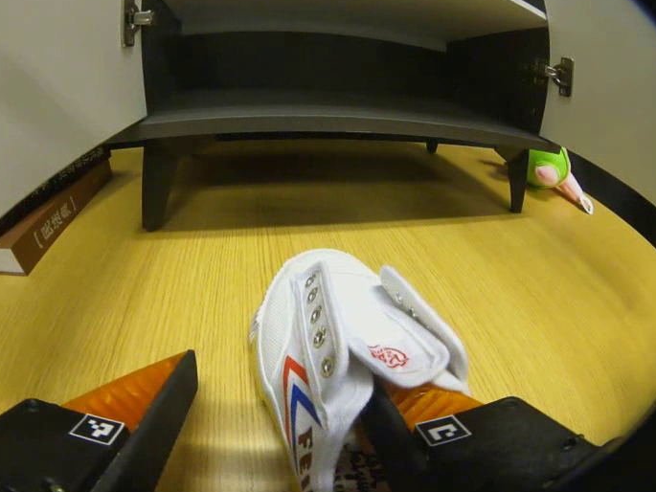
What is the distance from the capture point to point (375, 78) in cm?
43.9

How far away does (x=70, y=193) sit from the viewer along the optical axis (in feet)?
0.893

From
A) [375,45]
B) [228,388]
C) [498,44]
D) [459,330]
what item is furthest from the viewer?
[375,45]

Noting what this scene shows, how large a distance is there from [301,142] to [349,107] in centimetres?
29.0

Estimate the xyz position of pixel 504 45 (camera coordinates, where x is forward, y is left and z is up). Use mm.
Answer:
(290, -270, 308)

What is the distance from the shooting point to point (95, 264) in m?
0.227

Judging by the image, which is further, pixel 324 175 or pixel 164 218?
pixel 324 175

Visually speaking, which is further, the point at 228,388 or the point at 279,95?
the point at 279,95

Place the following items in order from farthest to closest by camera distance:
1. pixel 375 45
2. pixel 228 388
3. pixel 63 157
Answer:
pixel 375 45 > pixel 228 388 > pixel 63 157

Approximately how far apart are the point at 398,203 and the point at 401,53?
31.4 cm

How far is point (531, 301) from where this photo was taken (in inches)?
9.37

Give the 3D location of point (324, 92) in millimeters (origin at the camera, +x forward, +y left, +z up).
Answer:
(356, -1, 227)

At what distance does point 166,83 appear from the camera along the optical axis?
0.894ft

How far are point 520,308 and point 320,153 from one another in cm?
40.8

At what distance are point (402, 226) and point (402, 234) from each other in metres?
0.018

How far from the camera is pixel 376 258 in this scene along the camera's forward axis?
277 mm

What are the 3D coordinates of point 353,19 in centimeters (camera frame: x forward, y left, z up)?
(34.6, -5.8, 38.7)

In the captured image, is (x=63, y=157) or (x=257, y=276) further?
(x=257, y=276)

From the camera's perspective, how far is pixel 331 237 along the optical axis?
299 millimetres

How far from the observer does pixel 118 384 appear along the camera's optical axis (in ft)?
0.314

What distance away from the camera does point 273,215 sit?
32.3 centimetres

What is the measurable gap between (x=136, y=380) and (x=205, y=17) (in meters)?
0.493

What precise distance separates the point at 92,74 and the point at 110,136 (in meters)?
0.051
